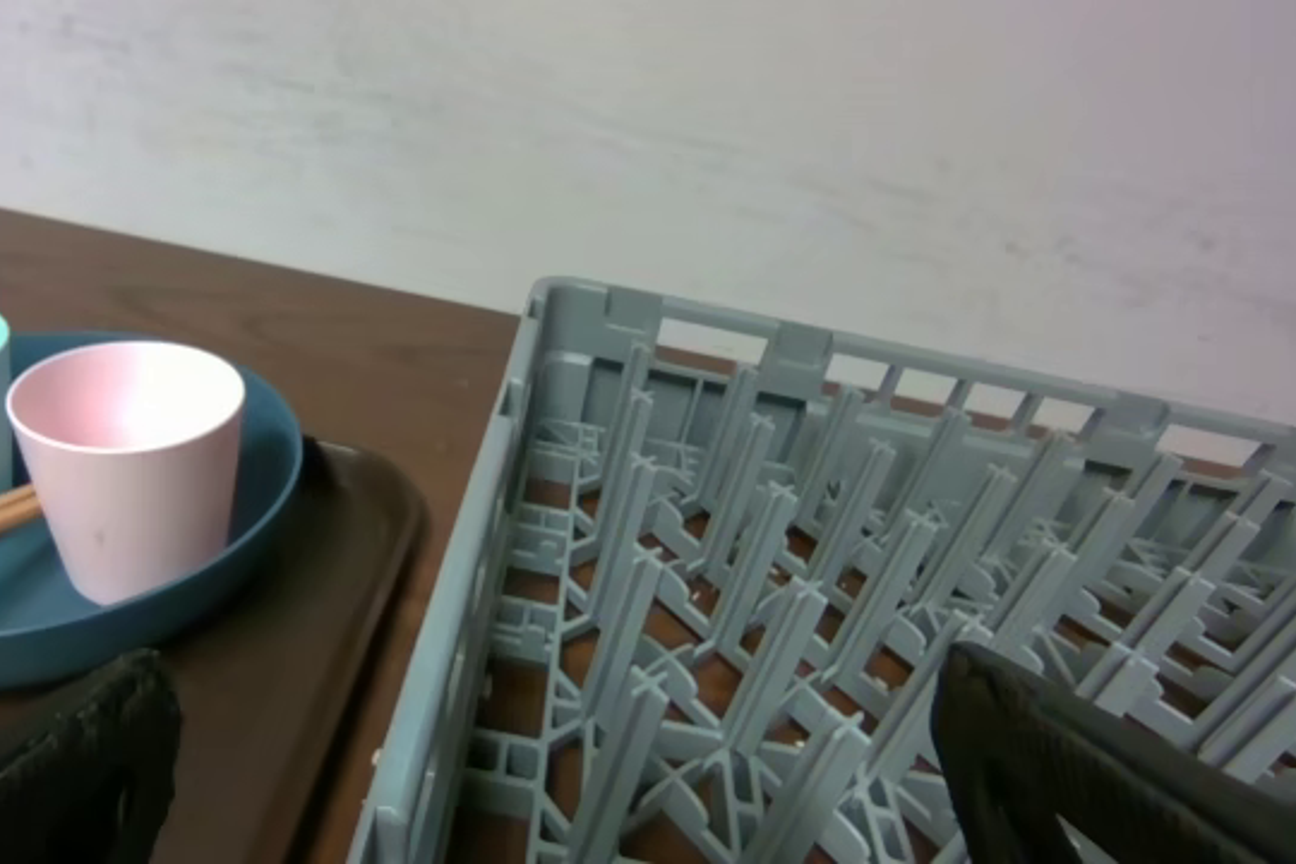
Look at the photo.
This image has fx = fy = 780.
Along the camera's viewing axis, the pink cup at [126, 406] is 30 cm out.
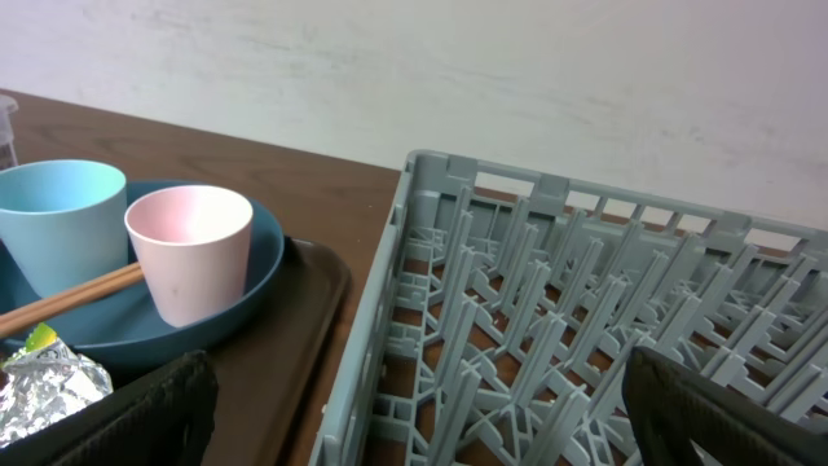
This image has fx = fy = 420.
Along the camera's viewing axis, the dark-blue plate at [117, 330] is 28 cm out.
